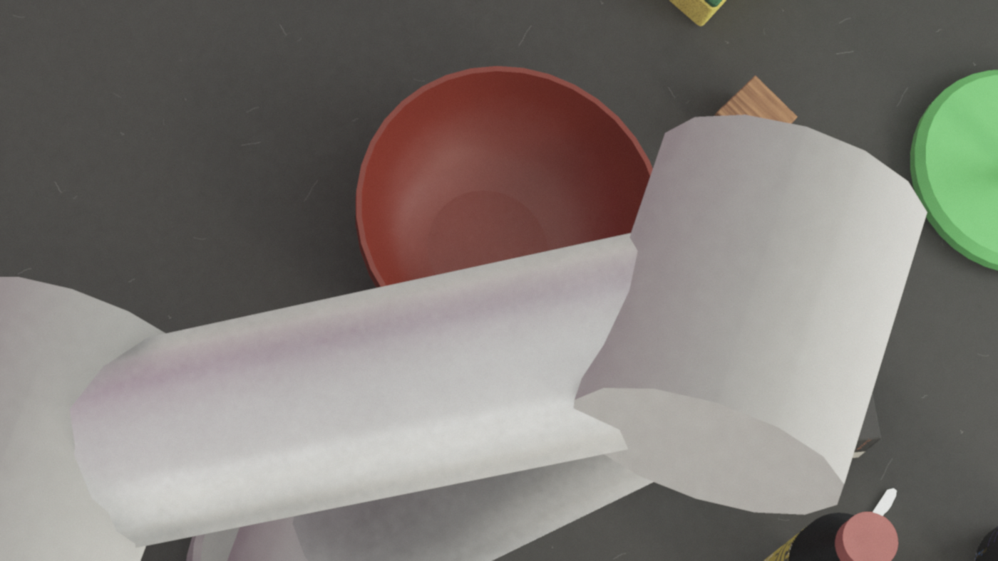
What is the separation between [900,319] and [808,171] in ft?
2.29

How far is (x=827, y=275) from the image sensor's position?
1.30m

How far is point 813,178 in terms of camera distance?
1.31 m

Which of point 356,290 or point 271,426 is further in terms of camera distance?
point 356,290

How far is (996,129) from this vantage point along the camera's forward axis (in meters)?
2.03

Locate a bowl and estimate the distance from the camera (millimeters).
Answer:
(493, 174), 1965 millimeters

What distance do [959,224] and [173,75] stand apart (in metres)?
0.46

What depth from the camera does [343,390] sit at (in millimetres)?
1345

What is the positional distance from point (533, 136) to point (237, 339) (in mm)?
610

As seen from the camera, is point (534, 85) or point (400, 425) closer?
point (400, 425)

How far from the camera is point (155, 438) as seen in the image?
136.4cm

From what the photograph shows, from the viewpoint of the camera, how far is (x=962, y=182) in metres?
2.02

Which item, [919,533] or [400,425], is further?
[919,533]

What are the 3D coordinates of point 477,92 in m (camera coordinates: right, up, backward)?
(-0.012, 0.105, -1.936)

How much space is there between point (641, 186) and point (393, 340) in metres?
0.61

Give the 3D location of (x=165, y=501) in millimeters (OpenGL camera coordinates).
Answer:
(-132, -88, -1373)

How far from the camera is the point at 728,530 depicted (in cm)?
193.6

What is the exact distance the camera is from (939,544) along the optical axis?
1.96 m
